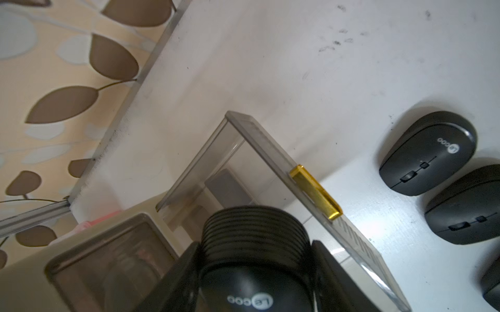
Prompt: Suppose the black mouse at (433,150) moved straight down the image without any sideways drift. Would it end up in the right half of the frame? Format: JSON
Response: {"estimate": "yes"}

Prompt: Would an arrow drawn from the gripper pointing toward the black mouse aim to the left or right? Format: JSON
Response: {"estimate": "right"}

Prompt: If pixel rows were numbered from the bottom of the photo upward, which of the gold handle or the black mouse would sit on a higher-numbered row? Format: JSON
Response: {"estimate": "the black mouse"}

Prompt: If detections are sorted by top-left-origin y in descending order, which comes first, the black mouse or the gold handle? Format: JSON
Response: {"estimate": "the gold handle"}

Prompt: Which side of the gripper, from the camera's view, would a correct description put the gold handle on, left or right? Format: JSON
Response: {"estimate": "right"}

